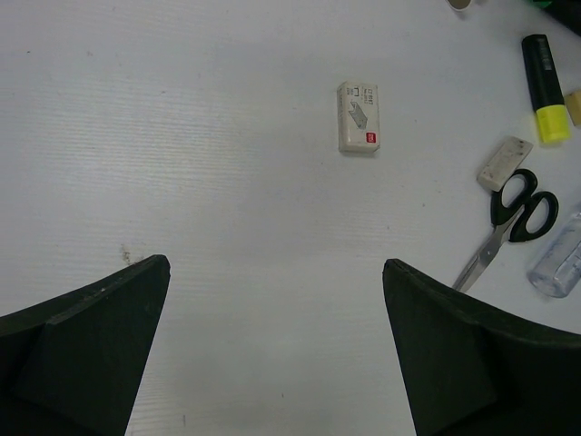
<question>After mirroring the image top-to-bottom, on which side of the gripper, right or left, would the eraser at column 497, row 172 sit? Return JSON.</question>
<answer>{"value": "right"}</answer>
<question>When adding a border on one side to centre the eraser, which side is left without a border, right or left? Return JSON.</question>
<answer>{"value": "left"}</answer>
